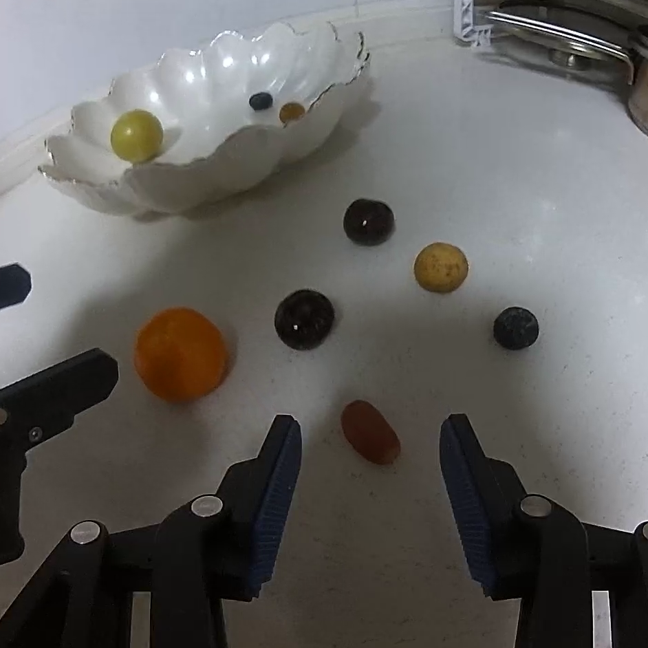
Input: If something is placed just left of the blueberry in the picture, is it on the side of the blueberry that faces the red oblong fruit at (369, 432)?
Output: yes
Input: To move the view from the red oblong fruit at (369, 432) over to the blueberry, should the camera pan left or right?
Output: right
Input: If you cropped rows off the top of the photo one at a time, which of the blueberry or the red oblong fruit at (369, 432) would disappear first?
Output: the blueberry
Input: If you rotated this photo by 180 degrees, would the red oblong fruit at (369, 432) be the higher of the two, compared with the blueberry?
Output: yes
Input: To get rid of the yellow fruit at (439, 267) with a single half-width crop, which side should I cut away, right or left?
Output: right
